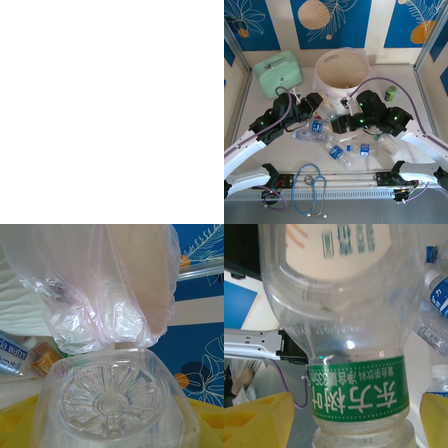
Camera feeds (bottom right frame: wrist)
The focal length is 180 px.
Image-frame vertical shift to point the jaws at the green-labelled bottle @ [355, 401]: up
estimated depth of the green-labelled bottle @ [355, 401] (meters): 0.076
